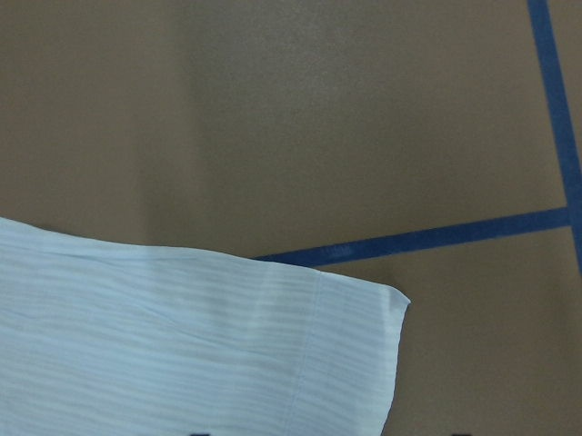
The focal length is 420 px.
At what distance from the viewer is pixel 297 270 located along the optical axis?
22.2 centimetres

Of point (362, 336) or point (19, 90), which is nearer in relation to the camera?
point (362, 336)

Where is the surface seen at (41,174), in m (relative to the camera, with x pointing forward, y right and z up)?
(0.237, -0.142, 0.024)

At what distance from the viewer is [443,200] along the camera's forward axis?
219mm

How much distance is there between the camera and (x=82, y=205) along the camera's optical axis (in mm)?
234

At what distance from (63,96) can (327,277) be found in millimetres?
180

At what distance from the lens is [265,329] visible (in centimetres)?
22.1

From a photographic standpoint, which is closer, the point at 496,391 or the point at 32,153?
the point at 496,391

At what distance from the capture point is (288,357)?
219 millimetres

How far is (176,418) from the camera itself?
22.3 cm

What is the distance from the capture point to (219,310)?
8.82 inches

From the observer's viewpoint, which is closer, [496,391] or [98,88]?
[496,391]

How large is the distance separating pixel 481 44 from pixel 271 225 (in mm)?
146

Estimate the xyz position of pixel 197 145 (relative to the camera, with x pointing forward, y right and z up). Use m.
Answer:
(0.231, -0.052, 0.039)

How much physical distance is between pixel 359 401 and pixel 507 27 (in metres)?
0.209

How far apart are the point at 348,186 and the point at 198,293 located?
0.099 metres

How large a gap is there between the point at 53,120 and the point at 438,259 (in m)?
0.226

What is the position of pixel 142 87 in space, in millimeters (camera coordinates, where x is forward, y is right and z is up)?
(235, -84, 72)

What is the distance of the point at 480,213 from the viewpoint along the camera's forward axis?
0.713 feet

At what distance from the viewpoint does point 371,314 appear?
214 millimetres

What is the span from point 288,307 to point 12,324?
0.154m
